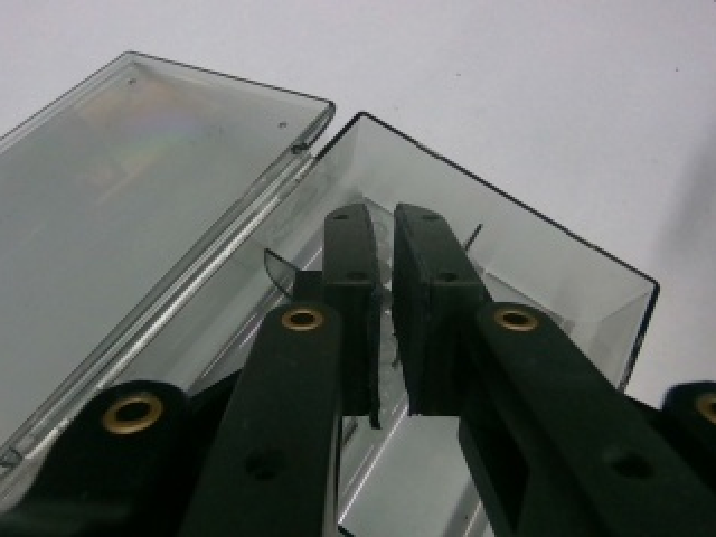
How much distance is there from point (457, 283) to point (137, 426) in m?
0.054

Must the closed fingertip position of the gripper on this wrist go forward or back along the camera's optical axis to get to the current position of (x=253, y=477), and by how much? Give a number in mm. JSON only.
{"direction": "back", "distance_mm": 61}

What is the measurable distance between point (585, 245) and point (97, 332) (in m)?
0.175

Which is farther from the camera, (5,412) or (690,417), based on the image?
(5,412)

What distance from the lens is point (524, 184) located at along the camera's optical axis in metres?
0.240

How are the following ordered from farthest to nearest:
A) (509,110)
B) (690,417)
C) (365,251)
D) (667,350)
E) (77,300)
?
(509,110), (667,350), (77,300), (365,251), (690,417)

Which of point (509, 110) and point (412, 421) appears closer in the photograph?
point (412, 421)

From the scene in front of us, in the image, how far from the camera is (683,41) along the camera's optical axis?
317 mm

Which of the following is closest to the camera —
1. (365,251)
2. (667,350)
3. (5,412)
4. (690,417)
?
(690,417)

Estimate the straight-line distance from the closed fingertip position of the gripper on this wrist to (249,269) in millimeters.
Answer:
78

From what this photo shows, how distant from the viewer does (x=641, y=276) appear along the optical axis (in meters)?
0.165

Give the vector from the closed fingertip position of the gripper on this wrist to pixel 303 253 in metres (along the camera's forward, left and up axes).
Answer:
(0.090, 0.030, 0.008)

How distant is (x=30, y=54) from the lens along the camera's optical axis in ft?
0.755

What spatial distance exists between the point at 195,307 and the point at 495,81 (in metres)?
0.211

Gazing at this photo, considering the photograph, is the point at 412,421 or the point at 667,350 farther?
the point at 667,350

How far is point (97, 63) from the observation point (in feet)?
0.769

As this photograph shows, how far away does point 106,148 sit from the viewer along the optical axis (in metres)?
0.211

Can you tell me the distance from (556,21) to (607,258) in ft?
0.696

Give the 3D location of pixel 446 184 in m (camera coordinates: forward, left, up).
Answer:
(0.185, -0.033, 0.032)

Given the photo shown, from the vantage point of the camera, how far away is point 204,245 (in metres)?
0.150

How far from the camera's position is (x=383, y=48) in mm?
272

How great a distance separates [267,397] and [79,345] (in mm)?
138

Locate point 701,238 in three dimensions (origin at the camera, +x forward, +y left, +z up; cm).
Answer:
(24.1, -16.8, 1.5)

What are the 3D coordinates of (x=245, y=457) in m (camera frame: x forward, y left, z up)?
(0.053, 0.013, -0.021)

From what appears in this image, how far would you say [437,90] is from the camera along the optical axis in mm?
262

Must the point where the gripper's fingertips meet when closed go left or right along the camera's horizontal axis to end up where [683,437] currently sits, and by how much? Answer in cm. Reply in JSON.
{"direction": "right", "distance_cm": 3.4}

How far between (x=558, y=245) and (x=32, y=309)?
0.192 m
